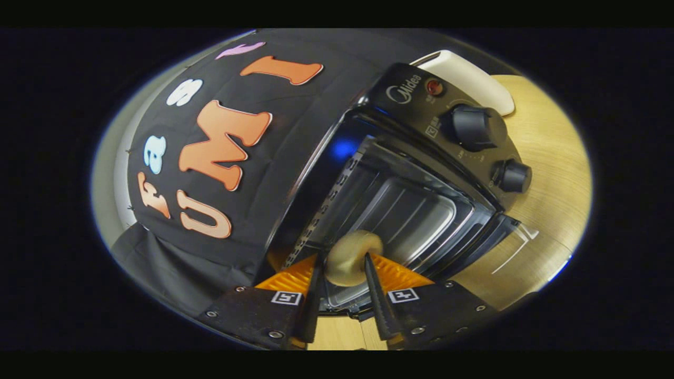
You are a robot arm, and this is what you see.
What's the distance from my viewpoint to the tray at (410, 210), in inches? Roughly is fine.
approximately 7 in

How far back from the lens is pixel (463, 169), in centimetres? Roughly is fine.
approximately 8 cm

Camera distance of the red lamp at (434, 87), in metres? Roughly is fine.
approximately 0.06 m

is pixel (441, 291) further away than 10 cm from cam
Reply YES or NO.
NO

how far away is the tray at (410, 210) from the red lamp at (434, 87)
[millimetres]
approximately 155 mm

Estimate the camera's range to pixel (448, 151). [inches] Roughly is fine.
approximately 3 in

